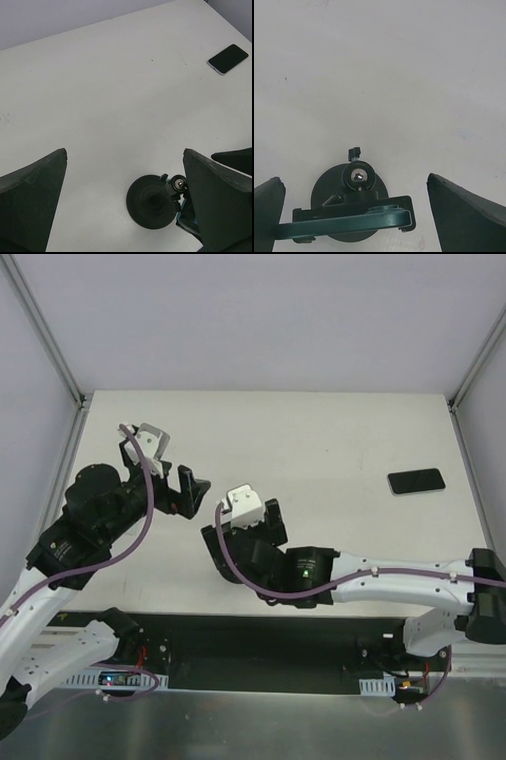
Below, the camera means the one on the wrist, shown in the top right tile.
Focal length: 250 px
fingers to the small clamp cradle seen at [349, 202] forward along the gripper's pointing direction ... 0.010 m
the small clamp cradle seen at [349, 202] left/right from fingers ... Left 0.005 m
